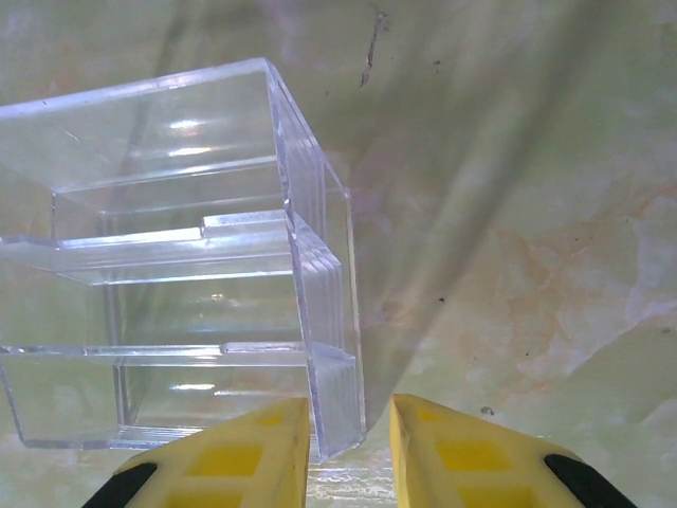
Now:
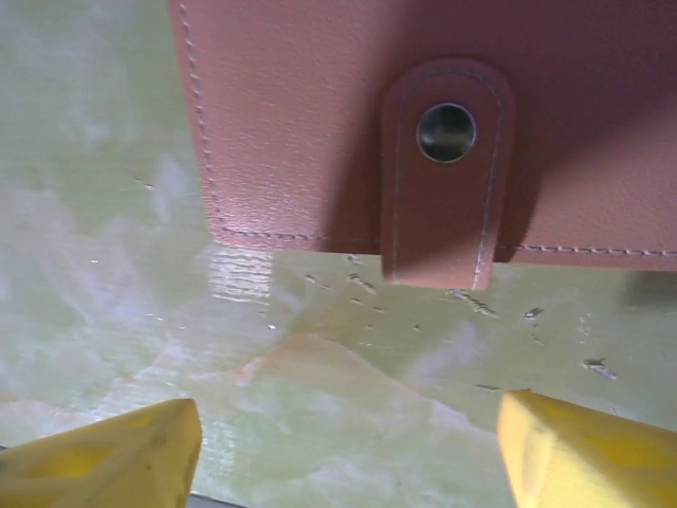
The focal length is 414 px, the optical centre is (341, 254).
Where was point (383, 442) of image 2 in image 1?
out of view
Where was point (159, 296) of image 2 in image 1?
out of view
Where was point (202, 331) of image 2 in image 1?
out of view
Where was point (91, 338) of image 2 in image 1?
out of view
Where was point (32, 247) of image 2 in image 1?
out of view
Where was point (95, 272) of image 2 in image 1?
out of view
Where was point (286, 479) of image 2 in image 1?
out of view
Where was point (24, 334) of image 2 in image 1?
out of view
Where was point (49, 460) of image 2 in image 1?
on the gripper
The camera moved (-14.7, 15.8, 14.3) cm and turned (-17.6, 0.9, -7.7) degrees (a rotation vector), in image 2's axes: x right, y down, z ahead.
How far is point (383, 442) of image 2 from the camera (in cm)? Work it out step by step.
Same point in image 1: out of view, so can't triangulate
Depth by eye ≈ 12.2 cm
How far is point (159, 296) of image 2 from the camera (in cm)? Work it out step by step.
Same point in image 1: out of view, so can't triangulate
Depth by eye ≈ 12.4 cm
